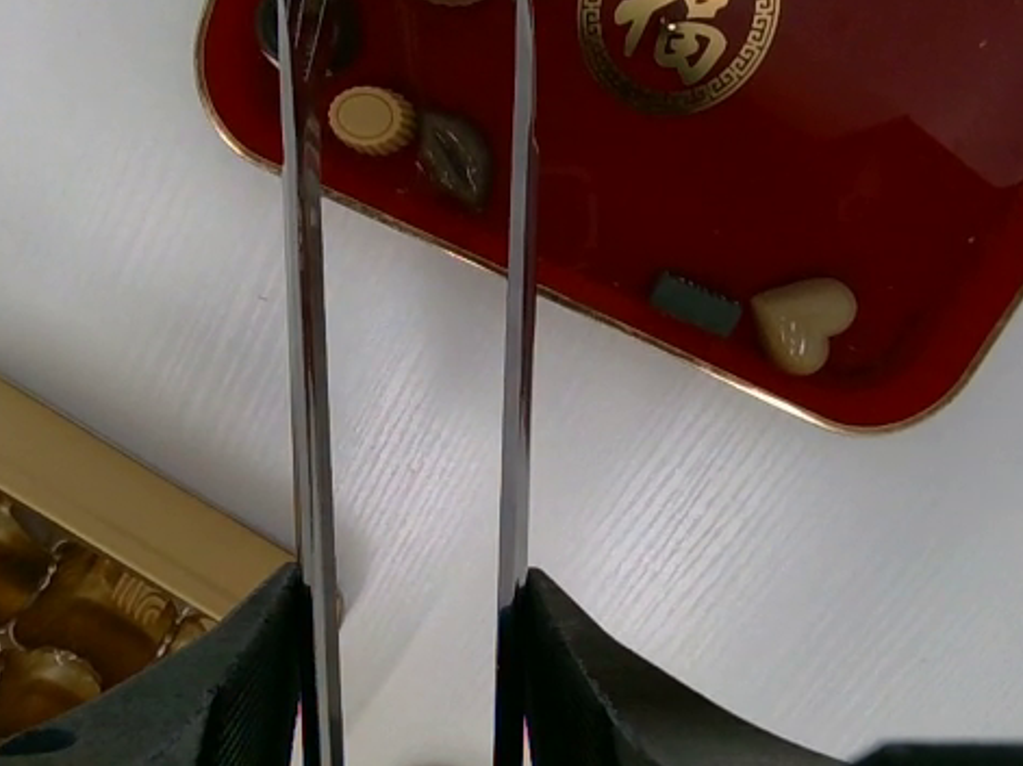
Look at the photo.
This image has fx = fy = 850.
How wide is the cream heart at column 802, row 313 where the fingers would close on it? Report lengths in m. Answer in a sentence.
The cream heart at column 802, row 313 is approximately 0.027 meters in width.

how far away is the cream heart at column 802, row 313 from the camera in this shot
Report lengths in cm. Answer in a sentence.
From where the picture was taken, the cream heart at column 802, row 313 is about 24.5 centimeters away.

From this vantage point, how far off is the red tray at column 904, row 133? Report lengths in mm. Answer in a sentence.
The distance from the camera to the red tray at column 904, row 133 is 237 millimeters.

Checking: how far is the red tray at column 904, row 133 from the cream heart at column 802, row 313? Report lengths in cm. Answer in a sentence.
The Euclidean distance from the red tray at column 904, row 133 to the cream heart at column 802, row 313 measures 5.6 centimeters.

